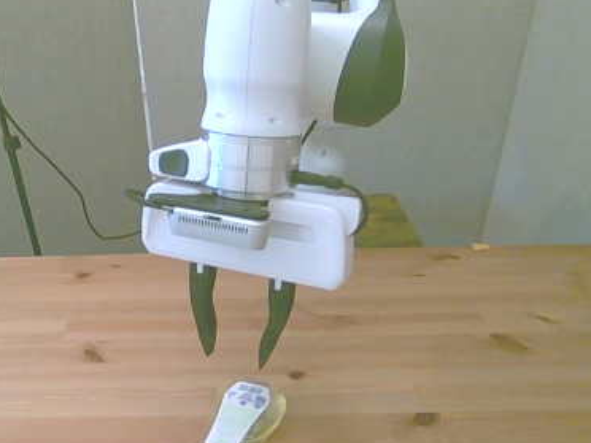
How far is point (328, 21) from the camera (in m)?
0.55
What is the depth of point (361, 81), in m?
0.54
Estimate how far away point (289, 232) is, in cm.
53.9
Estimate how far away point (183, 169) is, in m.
0.54
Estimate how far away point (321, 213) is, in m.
0.52
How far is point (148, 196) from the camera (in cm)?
57.7
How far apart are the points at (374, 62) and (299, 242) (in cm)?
16.7
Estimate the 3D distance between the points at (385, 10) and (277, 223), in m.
0.22
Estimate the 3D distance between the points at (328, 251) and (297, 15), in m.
0.19
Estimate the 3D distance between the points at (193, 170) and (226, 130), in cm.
5.0
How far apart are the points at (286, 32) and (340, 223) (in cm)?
15.5
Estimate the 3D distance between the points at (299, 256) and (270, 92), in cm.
13.8
